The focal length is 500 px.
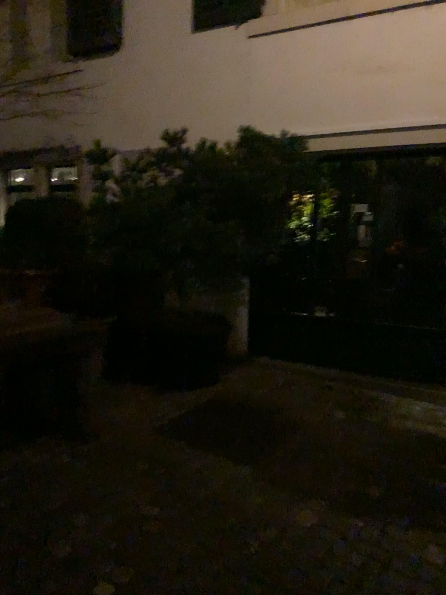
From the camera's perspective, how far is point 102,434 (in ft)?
10.4

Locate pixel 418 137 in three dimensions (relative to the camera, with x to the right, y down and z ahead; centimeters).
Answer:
(155, -121, 391)

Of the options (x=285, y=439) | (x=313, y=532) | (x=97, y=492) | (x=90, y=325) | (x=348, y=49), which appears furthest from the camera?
(x=348, y=49)

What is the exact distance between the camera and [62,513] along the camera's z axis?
2.34m

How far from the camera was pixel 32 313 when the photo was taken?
307 cm

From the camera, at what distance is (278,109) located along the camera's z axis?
4.44 m

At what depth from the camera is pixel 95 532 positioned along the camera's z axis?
2227 mm

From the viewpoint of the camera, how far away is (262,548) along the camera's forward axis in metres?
2.17

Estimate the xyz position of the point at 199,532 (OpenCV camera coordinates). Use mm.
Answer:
(-102, 1104, 2268)

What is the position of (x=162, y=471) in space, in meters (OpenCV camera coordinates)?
(-0.33, 1.01, 2.78)

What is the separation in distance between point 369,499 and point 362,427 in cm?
91

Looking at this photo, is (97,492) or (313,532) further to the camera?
(97,492)

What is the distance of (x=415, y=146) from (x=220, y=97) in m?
1.85

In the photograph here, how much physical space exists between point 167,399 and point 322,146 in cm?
249

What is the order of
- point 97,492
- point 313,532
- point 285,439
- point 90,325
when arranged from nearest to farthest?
1. point 313,532
2. point 97,492
3. point 90,325
4. point 285,439

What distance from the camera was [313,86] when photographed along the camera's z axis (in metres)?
4.26

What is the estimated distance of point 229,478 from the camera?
275cm

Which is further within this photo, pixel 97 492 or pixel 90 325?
pixel 90 325

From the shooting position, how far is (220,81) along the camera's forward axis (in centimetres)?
469

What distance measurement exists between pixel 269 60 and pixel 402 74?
1.19 metres

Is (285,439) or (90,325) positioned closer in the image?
(90,325)

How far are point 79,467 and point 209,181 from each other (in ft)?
6.72

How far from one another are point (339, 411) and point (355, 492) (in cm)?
110
